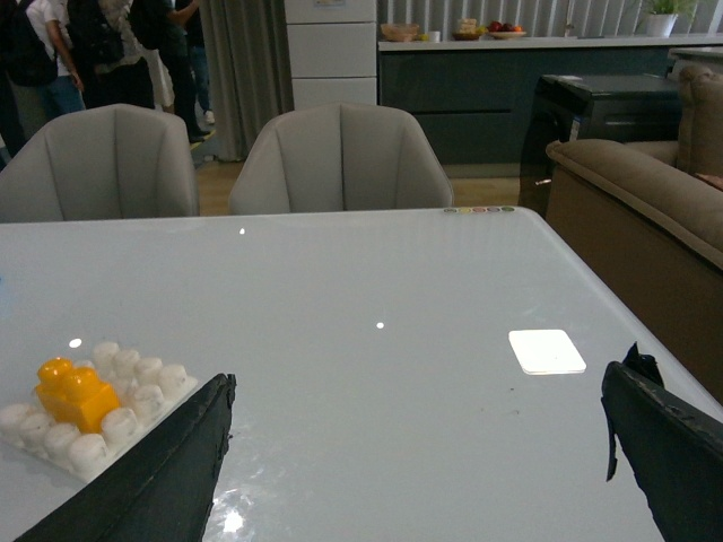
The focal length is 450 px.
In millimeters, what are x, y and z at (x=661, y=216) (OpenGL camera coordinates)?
(718, 145, -1070)

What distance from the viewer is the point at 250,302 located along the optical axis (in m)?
0.611

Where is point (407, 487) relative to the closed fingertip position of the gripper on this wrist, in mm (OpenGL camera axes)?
(29, -150, -266)

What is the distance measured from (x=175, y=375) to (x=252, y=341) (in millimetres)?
100

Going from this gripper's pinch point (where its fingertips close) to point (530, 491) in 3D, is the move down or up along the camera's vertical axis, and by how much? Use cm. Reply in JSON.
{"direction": "down", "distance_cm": 15.1}

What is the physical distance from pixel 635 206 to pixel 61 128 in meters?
1.392

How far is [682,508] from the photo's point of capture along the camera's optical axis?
0.256ft

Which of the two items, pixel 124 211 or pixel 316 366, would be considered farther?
pixel 124 211

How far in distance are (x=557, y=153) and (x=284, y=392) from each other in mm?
1422

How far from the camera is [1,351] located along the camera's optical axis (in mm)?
524

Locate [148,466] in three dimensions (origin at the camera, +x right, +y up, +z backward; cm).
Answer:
(-3.4, -3.0, -7.1)

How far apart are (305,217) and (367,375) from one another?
44.9 cm

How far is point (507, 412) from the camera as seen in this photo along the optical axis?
0.431 meters

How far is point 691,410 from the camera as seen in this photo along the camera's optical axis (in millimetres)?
79

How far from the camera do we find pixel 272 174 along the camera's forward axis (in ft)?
3.128

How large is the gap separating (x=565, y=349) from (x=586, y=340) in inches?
1.38

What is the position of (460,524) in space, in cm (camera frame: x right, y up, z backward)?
(7.4, -18.8, -33.8)

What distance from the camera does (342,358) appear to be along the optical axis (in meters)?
0.506

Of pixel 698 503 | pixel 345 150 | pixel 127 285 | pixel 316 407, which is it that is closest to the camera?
pixel 698 503

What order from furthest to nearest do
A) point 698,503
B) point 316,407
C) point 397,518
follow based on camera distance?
point 316,407 > point 397,518 > point 698,503

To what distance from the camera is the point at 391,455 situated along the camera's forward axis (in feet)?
1.285

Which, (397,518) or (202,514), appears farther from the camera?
(397,518)

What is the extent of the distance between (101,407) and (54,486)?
0.067 m

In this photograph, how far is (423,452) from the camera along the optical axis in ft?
1.295

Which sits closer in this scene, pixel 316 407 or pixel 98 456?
pixel 98 456

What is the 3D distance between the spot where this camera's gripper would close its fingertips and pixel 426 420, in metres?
0.349

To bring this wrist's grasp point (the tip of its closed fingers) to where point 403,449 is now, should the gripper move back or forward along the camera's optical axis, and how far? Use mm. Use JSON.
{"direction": "forward", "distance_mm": 297}
